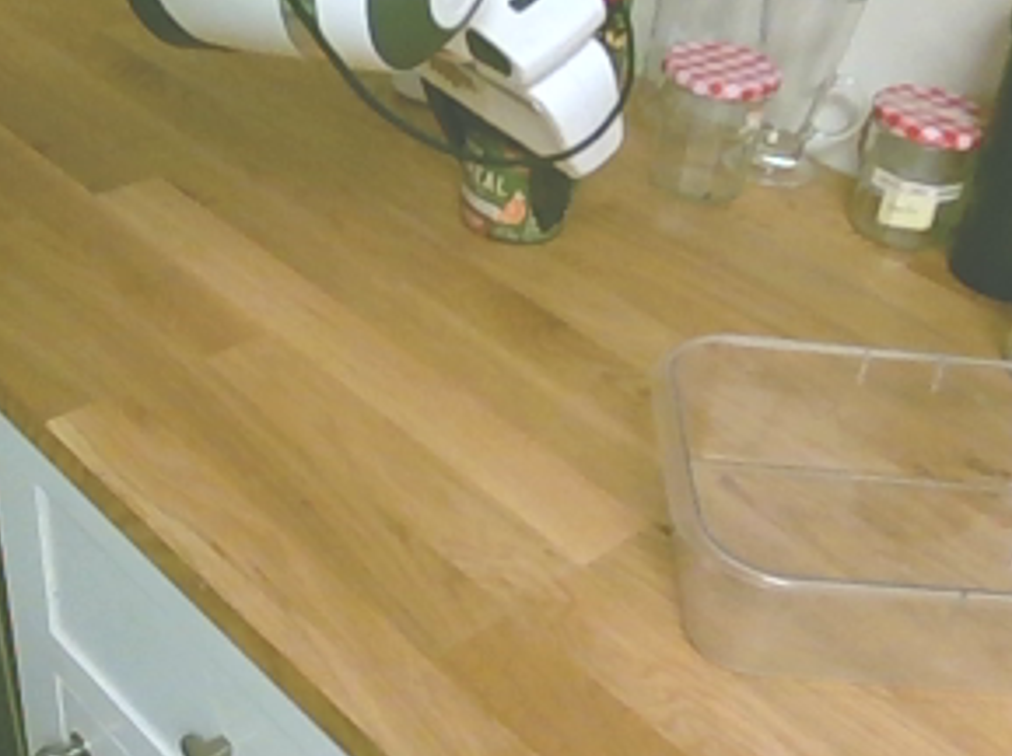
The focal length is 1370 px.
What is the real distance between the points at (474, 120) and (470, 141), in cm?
1.6
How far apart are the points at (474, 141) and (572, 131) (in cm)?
17.3
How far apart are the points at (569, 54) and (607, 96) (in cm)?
4.0
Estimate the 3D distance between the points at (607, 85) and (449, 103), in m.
0.155
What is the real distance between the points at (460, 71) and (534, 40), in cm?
10.4
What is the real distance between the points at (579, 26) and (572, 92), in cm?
3.5
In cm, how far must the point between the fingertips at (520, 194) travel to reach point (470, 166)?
3.9
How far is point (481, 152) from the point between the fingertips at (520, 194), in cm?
3.9
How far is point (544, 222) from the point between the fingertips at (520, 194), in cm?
4.2
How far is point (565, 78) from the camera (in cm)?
73.6
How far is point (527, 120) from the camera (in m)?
0.787
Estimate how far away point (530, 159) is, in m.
0.838
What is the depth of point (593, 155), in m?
0.773
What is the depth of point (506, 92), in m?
0.784
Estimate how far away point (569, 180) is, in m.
0.863
